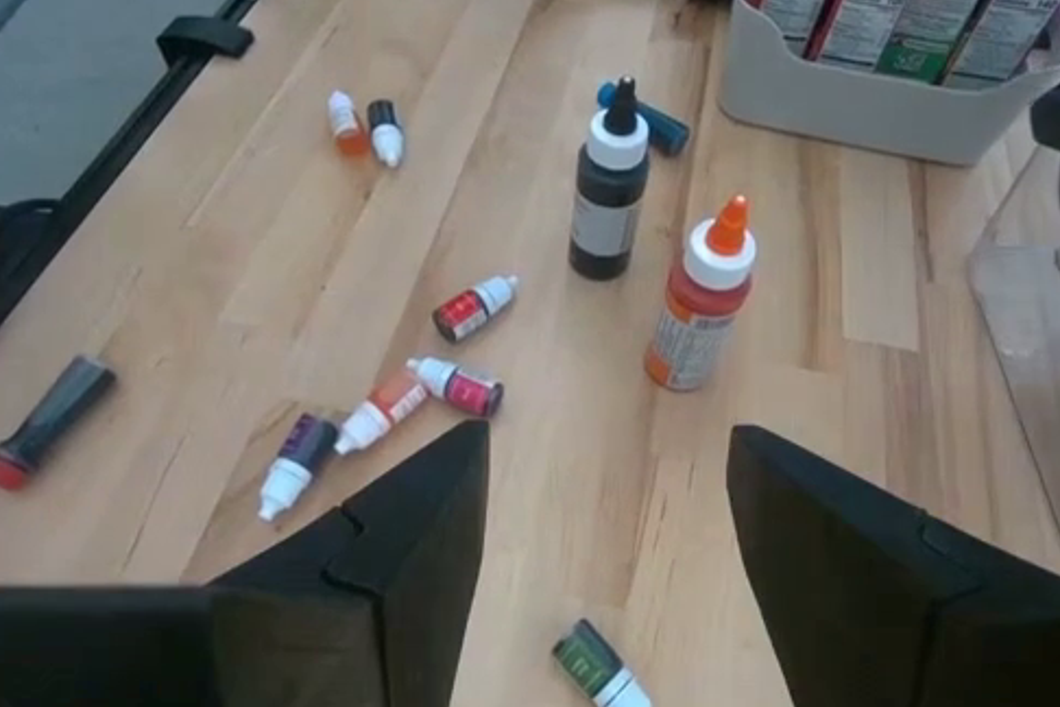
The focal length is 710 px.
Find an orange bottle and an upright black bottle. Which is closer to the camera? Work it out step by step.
Orange bottle: at (701, 306), depth: about 29.8 cm
Upright black bottle: at (607, 188), depth: about 33.5 cm
Depths: 29.8 < 33.5
Answer: orange bottle
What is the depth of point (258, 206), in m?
0.409
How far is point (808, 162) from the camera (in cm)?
45.4
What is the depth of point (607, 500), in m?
0.324
